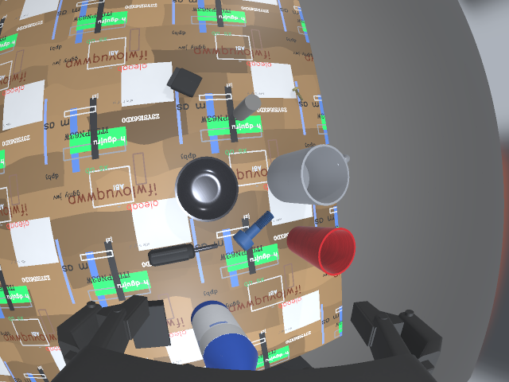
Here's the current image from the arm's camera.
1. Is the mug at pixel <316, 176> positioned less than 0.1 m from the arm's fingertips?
no
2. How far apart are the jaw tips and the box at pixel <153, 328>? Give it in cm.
From the end effector fingertips to the box at pixel <153, 328> it is 28.4 cm.
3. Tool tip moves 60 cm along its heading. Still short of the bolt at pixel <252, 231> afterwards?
no
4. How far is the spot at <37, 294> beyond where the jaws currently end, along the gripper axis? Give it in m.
The gripper's remaining advance to be level with the spot at <37, 294> is 0.145 m.
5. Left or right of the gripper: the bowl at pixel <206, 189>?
To reach the bowl at pixel <206, 189>, the hand has to go left.
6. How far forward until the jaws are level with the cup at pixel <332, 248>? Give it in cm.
Ignoring sideways offset, the cup at pixel <332, 248> is ahead of the fingertips along the gripper's axis by 26.1 cm.
